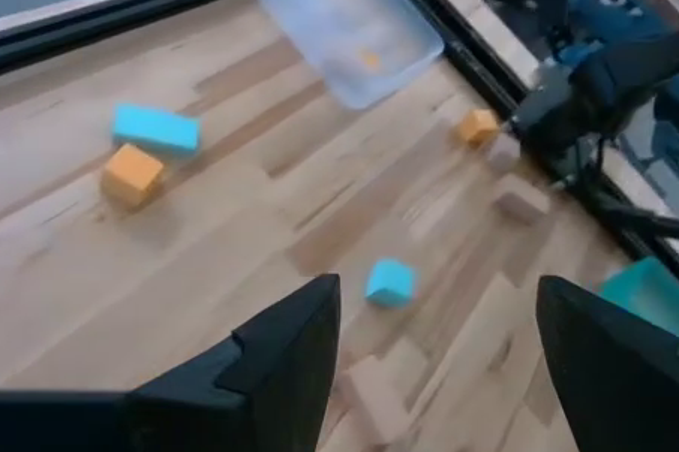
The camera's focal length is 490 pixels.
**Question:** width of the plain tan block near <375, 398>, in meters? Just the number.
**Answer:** 0.036

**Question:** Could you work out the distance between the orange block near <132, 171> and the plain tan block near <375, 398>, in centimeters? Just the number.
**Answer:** 24.7

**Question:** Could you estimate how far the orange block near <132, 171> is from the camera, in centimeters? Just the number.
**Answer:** 34.8

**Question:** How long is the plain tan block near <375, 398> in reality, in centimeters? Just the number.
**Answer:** 6.3

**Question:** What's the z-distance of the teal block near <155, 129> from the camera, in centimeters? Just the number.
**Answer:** 38.6

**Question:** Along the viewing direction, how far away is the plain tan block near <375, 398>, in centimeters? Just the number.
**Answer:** 37.3

